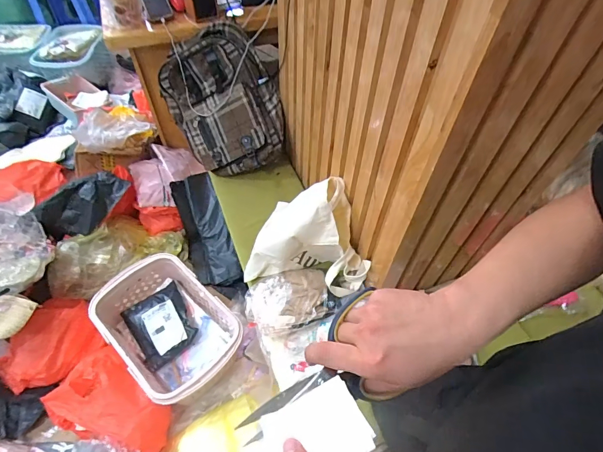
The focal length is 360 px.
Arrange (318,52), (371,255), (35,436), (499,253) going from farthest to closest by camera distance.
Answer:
(35,436) → (371,255) → (318,52) → (499,253)

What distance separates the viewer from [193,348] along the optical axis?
3.627ft

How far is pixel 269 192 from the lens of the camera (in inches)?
47.11

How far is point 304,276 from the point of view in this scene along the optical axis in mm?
934

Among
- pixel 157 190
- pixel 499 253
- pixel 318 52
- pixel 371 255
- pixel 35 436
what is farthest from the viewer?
pixel 157 190

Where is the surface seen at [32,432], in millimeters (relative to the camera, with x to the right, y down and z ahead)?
(-789, 605, 1053)

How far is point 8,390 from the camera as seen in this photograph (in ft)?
3.516

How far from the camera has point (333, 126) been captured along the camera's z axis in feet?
2.784

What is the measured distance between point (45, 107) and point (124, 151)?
0.747m

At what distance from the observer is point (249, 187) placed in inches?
46.60

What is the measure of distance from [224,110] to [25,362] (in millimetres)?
957

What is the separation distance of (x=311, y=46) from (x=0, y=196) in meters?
1.319

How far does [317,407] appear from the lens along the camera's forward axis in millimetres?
305

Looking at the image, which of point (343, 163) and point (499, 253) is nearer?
point (499, 253)

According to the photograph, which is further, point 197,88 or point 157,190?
point 157,190

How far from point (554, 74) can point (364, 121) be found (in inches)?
13.63

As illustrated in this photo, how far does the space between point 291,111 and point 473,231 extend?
0.638 m

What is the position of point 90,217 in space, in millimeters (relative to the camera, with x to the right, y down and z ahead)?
(-733, -29, 1247)

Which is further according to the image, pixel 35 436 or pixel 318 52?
pixel 35 436

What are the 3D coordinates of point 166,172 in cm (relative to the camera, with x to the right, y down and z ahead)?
(-52.7, -21.1, 140.6)

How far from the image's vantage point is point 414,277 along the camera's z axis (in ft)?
3.026

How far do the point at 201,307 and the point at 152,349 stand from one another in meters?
0.187

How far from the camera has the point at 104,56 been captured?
1807mm
